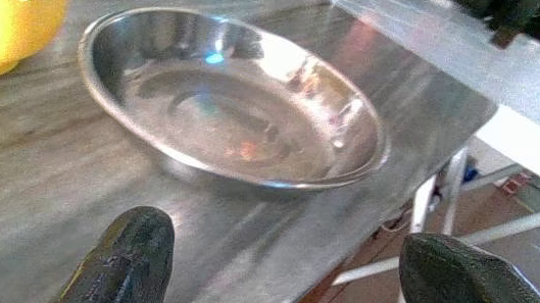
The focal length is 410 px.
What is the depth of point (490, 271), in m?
0.074
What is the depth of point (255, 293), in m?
0.158
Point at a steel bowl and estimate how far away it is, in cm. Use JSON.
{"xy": [223, 95], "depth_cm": 24.0}
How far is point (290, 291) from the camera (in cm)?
16.5
